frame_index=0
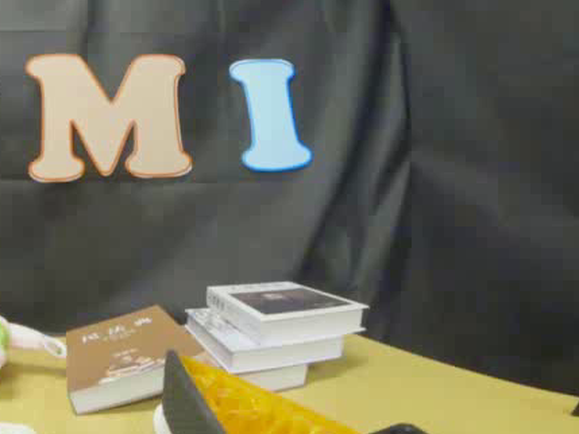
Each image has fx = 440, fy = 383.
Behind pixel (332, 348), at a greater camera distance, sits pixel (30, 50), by 19.9 cm.
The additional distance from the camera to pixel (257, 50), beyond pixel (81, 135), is 19.5 cm.
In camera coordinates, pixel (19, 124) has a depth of 79.7 cm.
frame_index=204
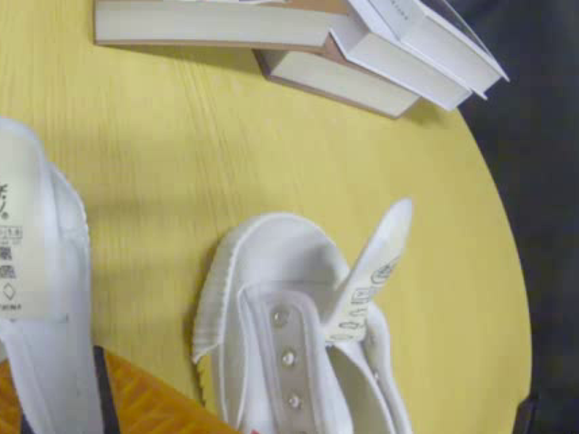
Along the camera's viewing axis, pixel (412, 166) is 40.9 cm out.
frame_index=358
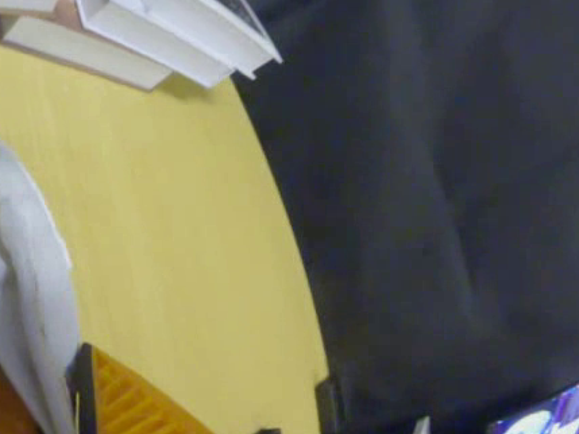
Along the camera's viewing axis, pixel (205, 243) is 39.1 cm out.
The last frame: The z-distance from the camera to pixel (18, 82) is 25.1 cm.
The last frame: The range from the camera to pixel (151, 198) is 34.2 cm.
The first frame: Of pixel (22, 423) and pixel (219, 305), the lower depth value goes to pixel (22, 423).
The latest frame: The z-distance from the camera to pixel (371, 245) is 84.9 cm.
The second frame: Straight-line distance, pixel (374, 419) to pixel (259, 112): 22.7 cm.
